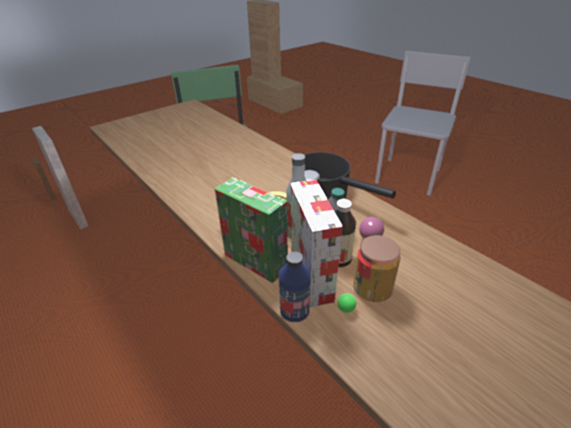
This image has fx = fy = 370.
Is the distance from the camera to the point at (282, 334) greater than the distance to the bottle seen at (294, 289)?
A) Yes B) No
A) Yes
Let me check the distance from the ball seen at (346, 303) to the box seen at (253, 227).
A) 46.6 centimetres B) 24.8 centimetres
B) 24.8 centimetres
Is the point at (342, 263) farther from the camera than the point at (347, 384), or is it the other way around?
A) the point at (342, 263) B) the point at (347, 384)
A) the point at (342, 263)
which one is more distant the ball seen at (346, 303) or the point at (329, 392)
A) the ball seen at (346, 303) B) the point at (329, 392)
B) the point at (329, 392)
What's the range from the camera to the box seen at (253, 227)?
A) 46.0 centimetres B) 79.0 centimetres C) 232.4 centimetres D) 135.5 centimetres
B) 79.0 centimetres
